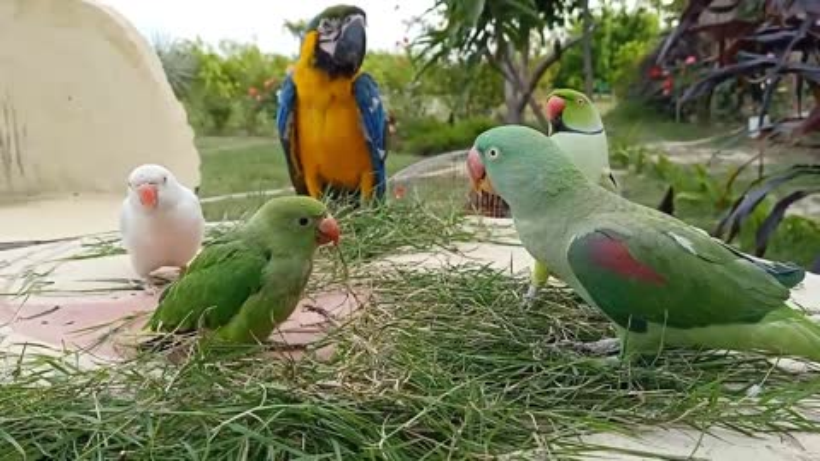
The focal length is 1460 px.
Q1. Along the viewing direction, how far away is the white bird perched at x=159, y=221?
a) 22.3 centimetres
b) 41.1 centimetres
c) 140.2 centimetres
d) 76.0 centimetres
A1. c)

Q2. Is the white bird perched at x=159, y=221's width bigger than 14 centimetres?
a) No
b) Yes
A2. a)

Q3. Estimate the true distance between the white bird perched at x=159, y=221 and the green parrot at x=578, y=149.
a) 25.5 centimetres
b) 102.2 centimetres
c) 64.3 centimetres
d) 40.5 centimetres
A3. d)

